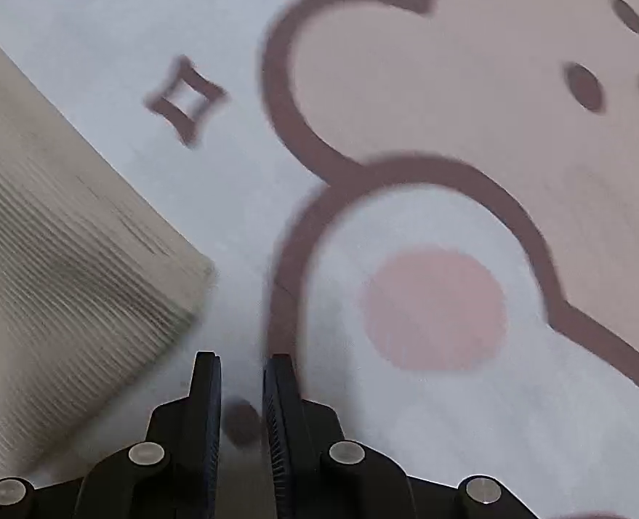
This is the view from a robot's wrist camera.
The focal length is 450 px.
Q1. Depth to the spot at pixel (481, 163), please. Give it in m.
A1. 0.155 metres.

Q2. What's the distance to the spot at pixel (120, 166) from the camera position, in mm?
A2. Roughly 143 millimetres from the viewpoint.

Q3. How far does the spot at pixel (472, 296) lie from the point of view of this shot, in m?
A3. 0.144 metres or so.

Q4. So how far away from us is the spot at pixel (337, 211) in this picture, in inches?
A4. Roughly 5.7 inches.

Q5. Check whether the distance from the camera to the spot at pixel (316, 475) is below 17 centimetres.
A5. Yes.

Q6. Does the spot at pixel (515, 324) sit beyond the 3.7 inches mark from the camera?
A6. Yes.

